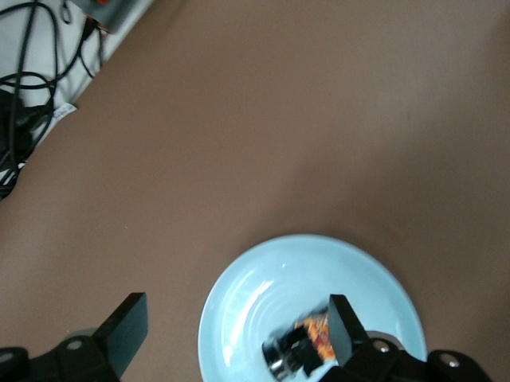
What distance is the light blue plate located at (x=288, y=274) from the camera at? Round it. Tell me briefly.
The light blue plate sits 11 in from the camera.
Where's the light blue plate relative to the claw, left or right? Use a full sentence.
Relative to my fingers, the light blue plate is on my right.
